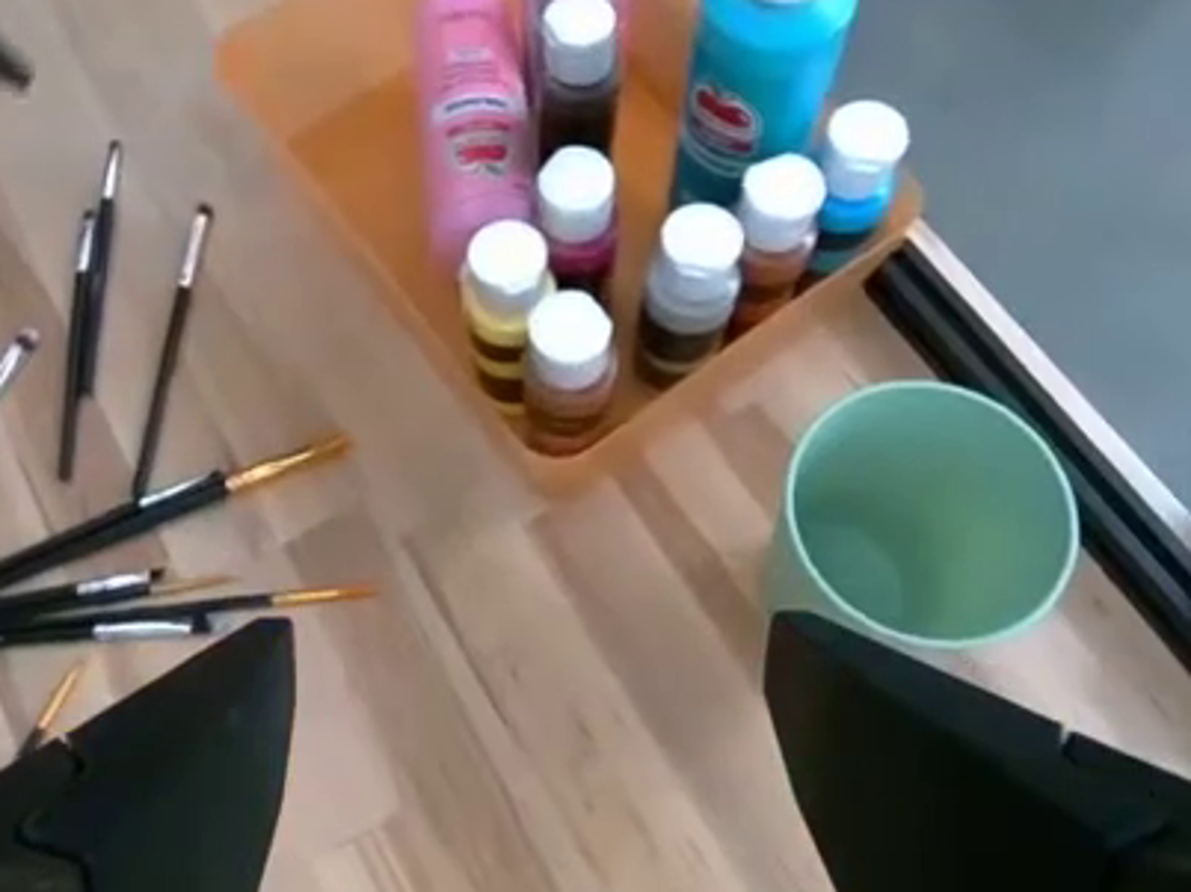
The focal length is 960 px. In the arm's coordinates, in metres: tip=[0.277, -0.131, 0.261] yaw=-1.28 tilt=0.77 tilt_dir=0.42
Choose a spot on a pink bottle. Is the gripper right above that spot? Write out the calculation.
Pink bottle: pixel (475, 125)
Going straight down, the gripper lands at: (583, 815)
Offset right in the image ≈ -0.031 m
Offset up in the image ≈ 0.273 m
Image right, in the arm's axes = (cos(yaw), sin(yaw)) = (cos(-1.28), sin(-1.28)) = (0.287, -0.958)
Image up, in the arm's axes = (-sin(yaw), cos(yaw)) = (0.958, 0.287)
Move = offset right · image right + offset up · image up = -0.031 · (0.287, -0.958) + 0.273 · (0.958, 0.287) = (0.253, 0.108) m
New position = tip + move = (0.277, -0.131) + (0.253, 0.108) = (0.530, -0.023) m
Distance to move = √(0.253² + 0.108²) = 0.275 m
Lined up (within 0.02 m)? 0.275 ≥ 0.02, so no
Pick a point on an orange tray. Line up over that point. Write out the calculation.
Orange tray: pixel (315, 57)
Going straight down, the gripper lands at: (583, 815)
Offset right in the image ≈ -0.108 m
Offset up in the image ≈ 0.336 m
Image right, in the arm's axes = (cos(yaw), sin(yaw)) = (cos(-1.28), sin(-1.28)) = (0.287, -0.958)
Image up, in the arm's axes = (-sin(yaw), cos(yaw)) = (0.958, 0.287)
Move = offset right · image right + offset up · image up = -0.108 · (0.287, -0.958) + 0.336 · (0.958, 0.287) = (0.291, 0.200) m
New position = tip + move = (0.277, -0.131) + (0.291, 0.200) = (0.568, 0.069) m
Distance to move = √(0.291² + 0.200²) = 0.353 m
Lined up to begin with (within 0.02 m)? 0.353 ≥ 0.02, so no
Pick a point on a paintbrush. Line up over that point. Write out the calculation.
Paintbrush: pixel (19, 348)
Going straight down, the gripper lands at: (583, 815)
Offset right in the image ≈ -0.250 m
Offset up in the image ≈ 0.206 m
Image right, in the arm's axes = (cos(yaw), sin(yaw)) = (cos(-1.28), sin(-1.28)) = (0.287, -0.958)
Image up, in the arm's axes = (-sin(yaw), cos(yaw)) = (0.958, 0.287)
Move = offset right · image right + offset up · image up = -0.250 · (0.287, -0.958) + 0.206 · (0.958, 0.287) = (0.126, 0.299) m
New position = tip + move = (0.277, -0.131) + (0.126, 0.299) = (0.403, 0.168) m
Distance to move = √(0.126² + 0.299²) = 0.324 m
Lined up to begin with (within 0.02 m)? 0.324 ≥ 0.02, so no
